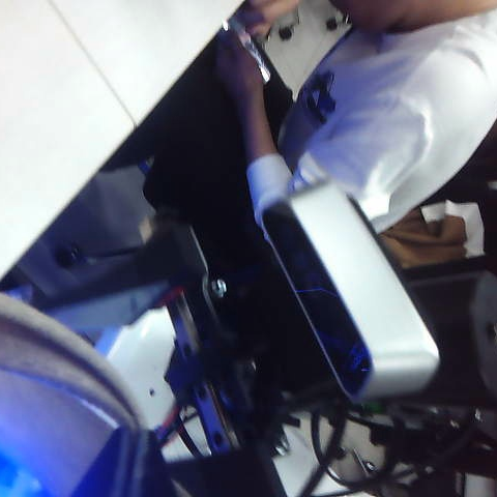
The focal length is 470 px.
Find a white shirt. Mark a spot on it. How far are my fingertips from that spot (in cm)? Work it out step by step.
Where the fingertips would meet: at (133, 438), depth ≈ 9.5 cm
White shirt: at (395, 111), depth ≈ 60.8 cm
Ahead = object depth - fingertip depth = 60.8 - 9.5 = 51.3 cm
Right of the fingertips ≈ 28.6 cm
Down from the fingertips ≈ -21.6 cm
Total distance = √(ahead² + right² + down²) = √(51.3² + 28.6² + (-21.6)²) = 62.6 cm
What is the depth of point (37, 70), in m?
0.351
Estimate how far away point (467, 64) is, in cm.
59.0
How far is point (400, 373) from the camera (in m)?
0.136
